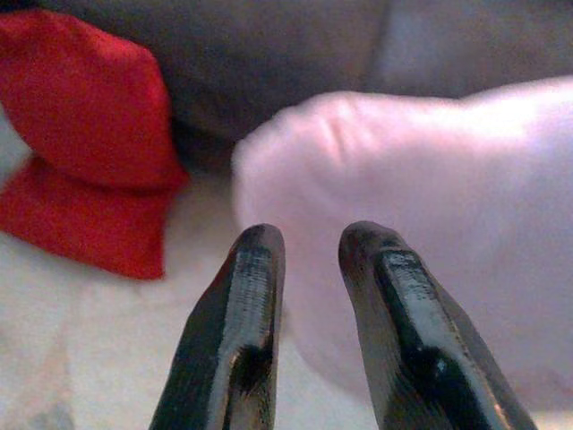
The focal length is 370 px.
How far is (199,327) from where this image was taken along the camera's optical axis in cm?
6.0

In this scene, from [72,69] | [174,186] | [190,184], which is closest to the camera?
[72,69]

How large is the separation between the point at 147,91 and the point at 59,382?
1.833 feet

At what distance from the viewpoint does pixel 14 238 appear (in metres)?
0.851

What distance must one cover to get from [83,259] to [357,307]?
2.666ft

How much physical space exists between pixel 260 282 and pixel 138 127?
23.01 inches

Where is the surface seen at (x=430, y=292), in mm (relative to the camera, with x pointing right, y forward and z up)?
(25, 64, -13)

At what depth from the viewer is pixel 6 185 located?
31.42 inches

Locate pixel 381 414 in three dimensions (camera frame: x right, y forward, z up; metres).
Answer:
(0.019, 0.071, -0.039)

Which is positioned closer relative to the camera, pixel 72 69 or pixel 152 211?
pixel 72 69

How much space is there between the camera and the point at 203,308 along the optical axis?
0.064 metres

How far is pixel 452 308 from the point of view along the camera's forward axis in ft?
0.205

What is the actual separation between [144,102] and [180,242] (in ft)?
1.275

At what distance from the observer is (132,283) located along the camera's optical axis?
0.803 metres

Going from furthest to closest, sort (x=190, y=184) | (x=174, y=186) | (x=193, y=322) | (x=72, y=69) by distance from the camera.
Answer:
(x=190, y=184), (x=174, y=186), (x=72, y=69), (x=193, y=322)

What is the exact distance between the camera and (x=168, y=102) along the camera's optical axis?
23.28 inches

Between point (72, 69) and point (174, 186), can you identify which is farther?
point (174, 186)

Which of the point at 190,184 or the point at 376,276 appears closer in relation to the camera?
the point at 376,276

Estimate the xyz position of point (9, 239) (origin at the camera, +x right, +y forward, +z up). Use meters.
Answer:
(-0.662, 0.852, -0.053)

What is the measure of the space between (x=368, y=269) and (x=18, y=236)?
3.129 ft

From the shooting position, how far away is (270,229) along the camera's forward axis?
0.086 metres

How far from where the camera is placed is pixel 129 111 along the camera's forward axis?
0.553m

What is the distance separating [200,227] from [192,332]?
0.841m
